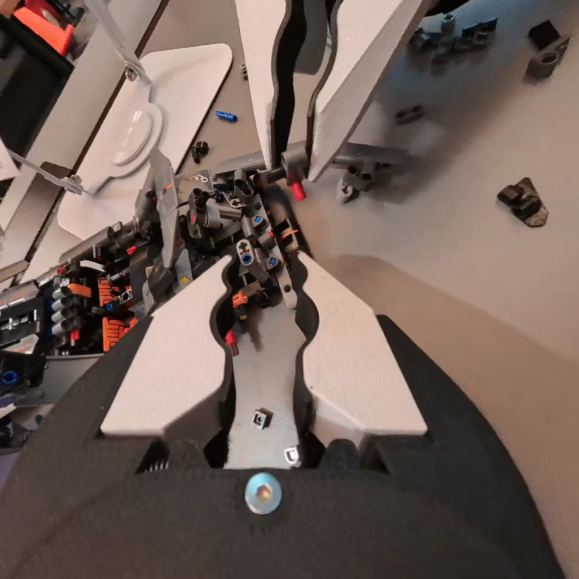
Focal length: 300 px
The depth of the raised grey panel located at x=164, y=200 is 12.5 cm.
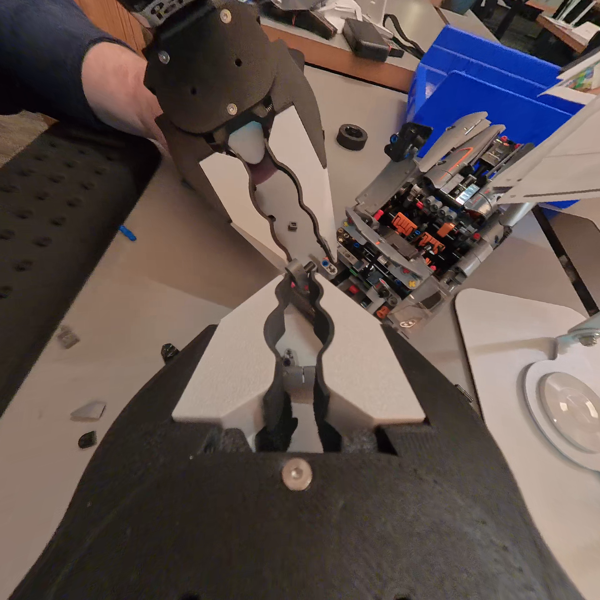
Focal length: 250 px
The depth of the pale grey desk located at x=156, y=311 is 19.6 cm.
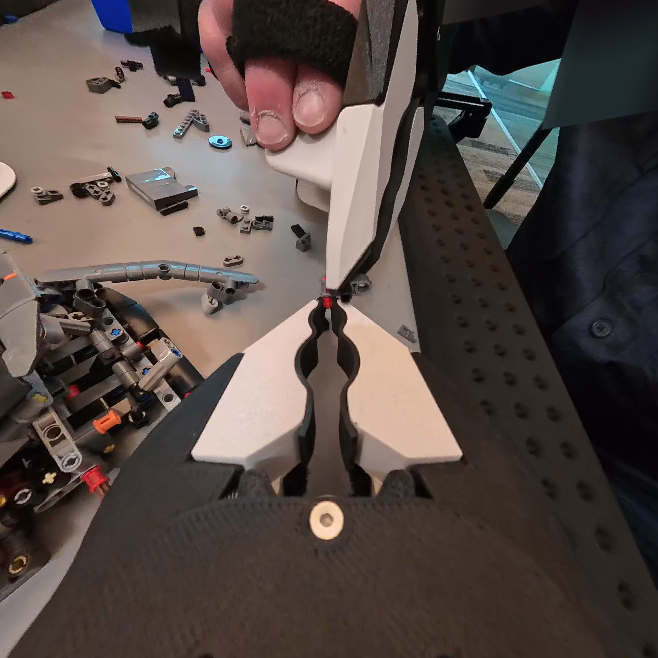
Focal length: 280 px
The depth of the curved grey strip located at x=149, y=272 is 17.2 cm.
